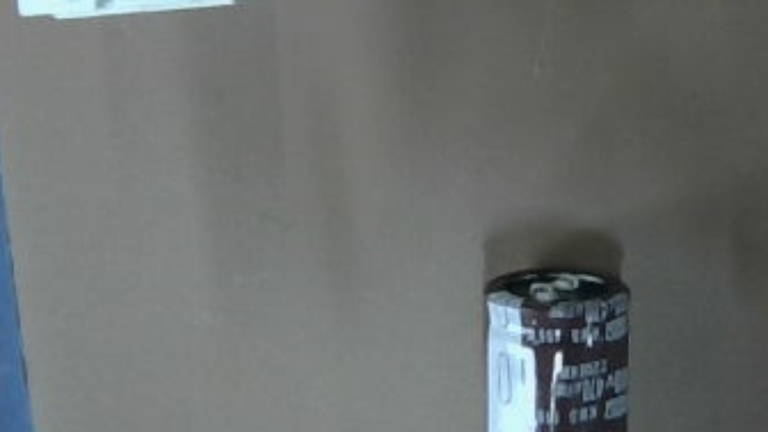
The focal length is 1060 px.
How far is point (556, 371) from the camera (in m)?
0.206
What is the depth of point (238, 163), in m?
0.234
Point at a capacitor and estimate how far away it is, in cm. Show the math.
Position in the image: (556, 318)
Edges: (488, 409), (625, 409)
Size in the image = 625 - 488 = 137 px
Real size ≈ 2.8 cm
Distance = focal length * real size / size in the image = 1060 * 2.8 / 137 = 21.7 cm
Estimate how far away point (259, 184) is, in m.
0.235
